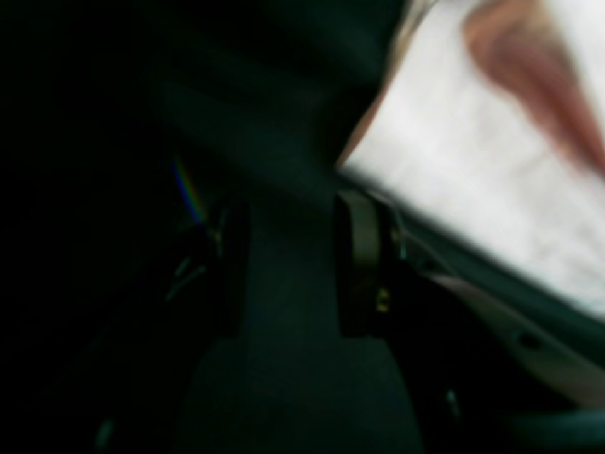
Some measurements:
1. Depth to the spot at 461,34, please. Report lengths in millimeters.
210 millimetres
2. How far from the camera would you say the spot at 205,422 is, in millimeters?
148 millimetres
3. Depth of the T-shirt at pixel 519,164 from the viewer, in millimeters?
204 millimetres
